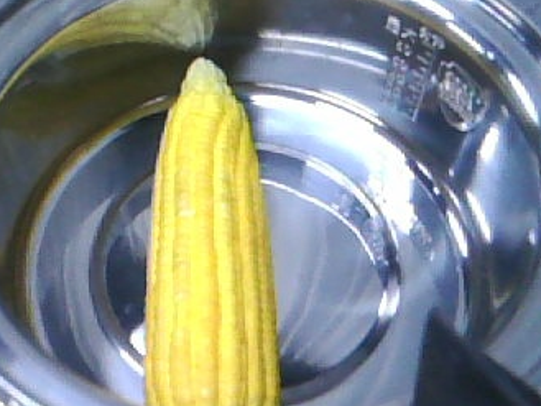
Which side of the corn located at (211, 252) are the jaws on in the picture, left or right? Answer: Left
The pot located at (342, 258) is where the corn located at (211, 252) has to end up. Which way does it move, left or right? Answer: Right
